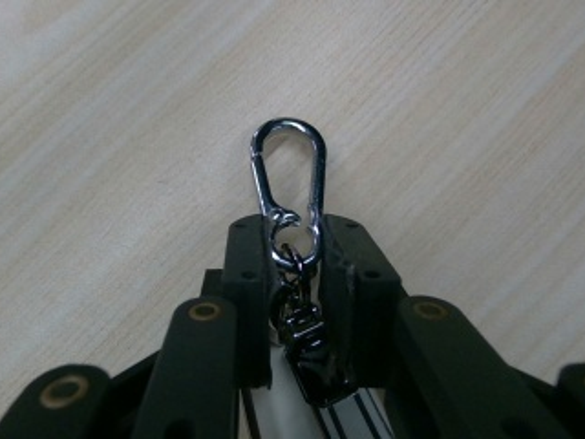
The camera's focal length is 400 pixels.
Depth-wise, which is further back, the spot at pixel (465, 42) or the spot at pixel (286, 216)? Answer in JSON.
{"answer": "spot at pixel (465, 42)"}
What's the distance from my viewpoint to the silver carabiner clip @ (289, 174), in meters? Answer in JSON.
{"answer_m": 0.123}
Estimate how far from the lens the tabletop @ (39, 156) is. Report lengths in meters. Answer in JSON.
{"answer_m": 0.119}
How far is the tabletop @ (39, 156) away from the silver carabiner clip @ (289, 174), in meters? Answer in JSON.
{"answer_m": 0.079}
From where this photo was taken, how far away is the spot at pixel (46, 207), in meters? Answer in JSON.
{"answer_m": 0.117}
